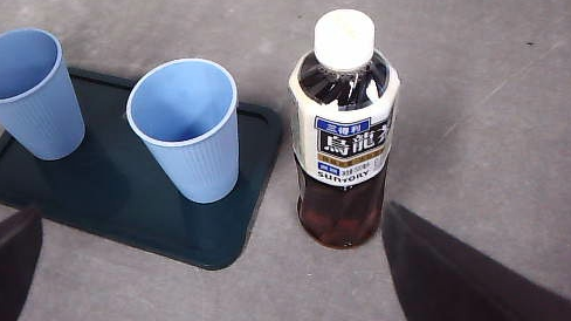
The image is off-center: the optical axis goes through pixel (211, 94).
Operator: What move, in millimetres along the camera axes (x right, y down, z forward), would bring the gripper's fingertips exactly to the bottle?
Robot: (71, -35, 161)
